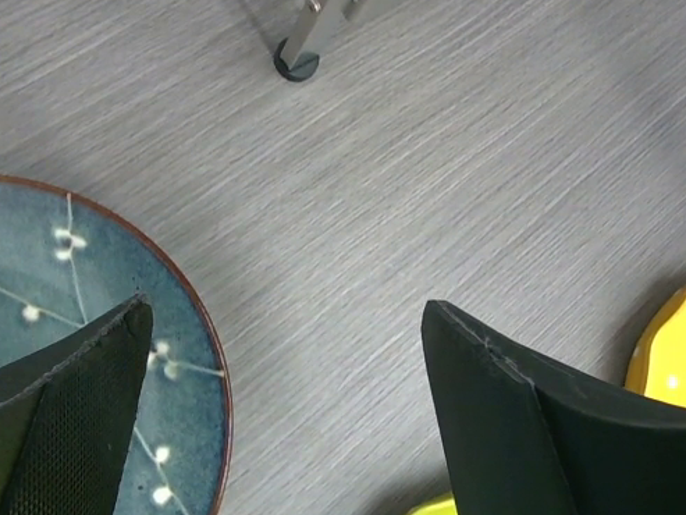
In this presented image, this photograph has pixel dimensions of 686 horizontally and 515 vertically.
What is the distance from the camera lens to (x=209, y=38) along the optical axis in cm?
27.5

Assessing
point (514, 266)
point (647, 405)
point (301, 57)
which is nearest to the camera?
point (647, 405)

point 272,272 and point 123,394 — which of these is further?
point 272,272

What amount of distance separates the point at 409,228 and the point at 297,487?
14.5 centimetres

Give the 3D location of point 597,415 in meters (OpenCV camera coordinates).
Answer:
(0.032, 0.020, 0.071)

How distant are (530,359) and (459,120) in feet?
0.788

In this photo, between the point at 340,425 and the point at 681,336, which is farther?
the point at 681,336

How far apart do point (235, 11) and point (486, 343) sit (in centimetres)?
24.0

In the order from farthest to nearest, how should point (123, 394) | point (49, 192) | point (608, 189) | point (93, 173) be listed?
point (608, 189), point (93, 173), point (49, 192), point (123, 394)

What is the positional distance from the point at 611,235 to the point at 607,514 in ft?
1.018

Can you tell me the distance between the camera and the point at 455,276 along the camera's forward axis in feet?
1.011

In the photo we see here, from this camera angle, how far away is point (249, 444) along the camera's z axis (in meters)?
0.265

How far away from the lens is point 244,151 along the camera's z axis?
0.905 ft

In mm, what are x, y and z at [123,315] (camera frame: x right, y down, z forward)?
(-50, 13, 122)

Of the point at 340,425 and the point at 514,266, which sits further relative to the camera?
the point at 514,266

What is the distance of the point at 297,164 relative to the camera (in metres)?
0.284

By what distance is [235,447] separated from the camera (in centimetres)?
26.2

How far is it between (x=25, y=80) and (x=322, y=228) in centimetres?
16.1

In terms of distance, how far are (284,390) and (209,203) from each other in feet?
0.328

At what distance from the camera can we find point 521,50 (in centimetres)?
33.6

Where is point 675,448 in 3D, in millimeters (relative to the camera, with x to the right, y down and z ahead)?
(32, 18, 55)

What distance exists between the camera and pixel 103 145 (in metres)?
0.254

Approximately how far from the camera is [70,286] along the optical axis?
232mm
